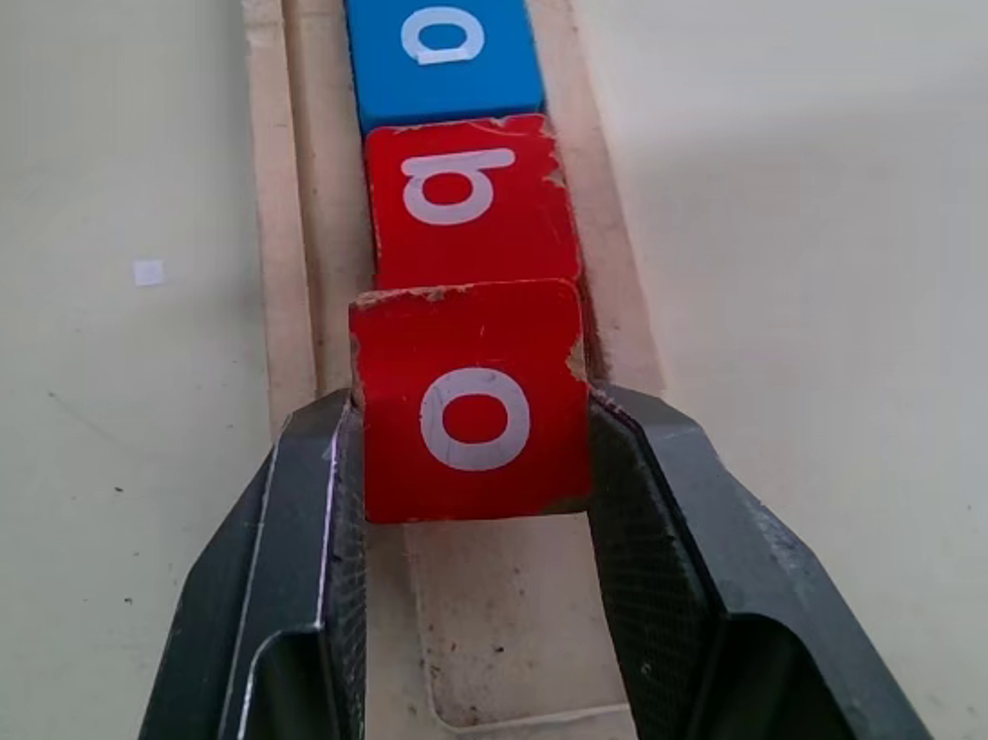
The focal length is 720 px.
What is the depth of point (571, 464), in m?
0.09
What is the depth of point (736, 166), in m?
0.13
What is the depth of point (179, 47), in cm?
14.0
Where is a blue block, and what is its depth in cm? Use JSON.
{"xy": [439, 35], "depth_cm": 12.3}
